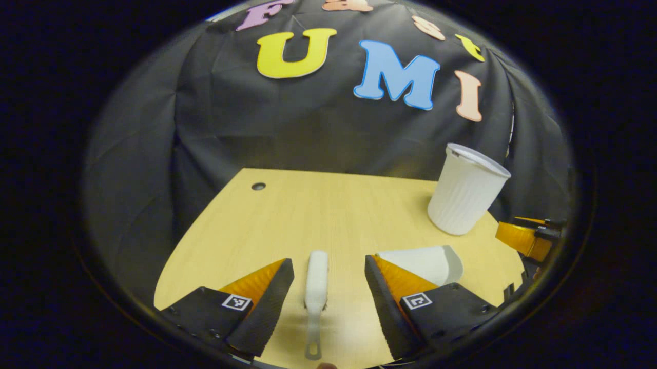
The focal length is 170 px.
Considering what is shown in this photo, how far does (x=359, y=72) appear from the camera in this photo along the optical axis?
39.6 cm

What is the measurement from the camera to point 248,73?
1.245 feet

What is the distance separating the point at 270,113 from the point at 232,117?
15.6 cm

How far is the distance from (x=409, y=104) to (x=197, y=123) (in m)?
0.82

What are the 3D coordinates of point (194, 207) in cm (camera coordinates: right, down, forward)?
(-70.7, 12.1, 65.2)

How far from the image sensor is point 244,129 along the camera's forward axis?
50.7cm

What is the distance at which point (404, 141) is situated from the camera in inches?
21.08

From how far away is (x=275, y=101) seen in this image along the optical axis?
454 millimetres

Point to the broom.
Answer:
(315, 277)

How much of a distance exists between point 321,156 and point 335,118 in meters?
0.16

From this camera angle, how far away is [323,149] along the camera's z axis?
0.56 meters

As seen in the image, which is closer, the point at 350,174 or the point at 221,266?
the point at 221,266

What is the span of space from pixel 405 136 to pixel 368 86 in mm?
239

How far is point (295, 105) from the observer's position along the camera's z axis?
1.534ft

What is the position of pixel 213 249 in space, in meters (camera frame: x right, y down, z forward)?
(-0.255, 0.159, 0.277)

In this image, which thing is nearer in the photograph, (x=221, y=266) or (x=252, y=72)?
(x=221, y=266)

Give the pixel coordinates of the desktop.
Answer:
(318,210)

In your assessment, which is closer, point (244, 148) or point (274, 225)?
point (274, 225)

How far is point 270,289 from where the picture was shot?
3.00 inches
